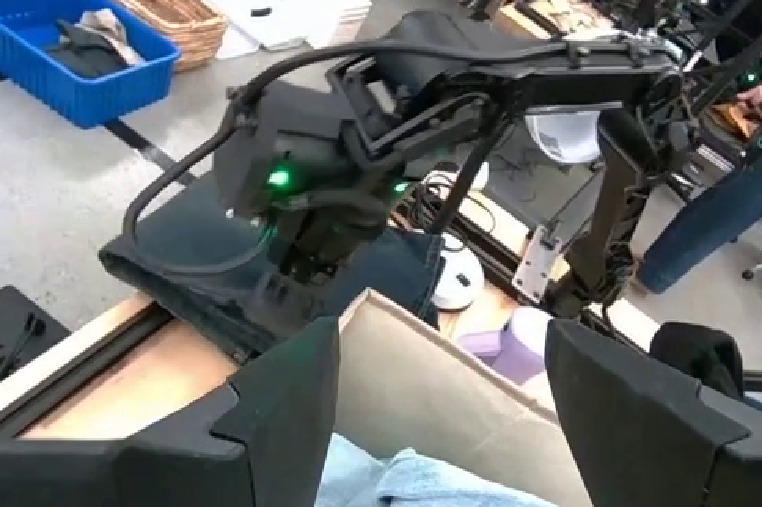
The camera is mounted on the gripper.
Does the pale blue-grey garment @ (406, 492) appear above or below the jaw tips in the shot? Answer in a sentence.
In the shot, the pale blue-grey garment @ (406, 492) is below the jaw tips.

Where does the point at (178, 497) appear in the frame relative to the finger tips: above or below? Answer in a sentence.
The point at (178, 497) appears below the finger tips in the frame.

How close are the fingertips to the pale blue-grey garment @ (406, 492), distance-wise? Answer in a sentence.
The straight-line distance between the gripper tips and the pale blue-grey garment @ (406, 492) is 0.178 m.

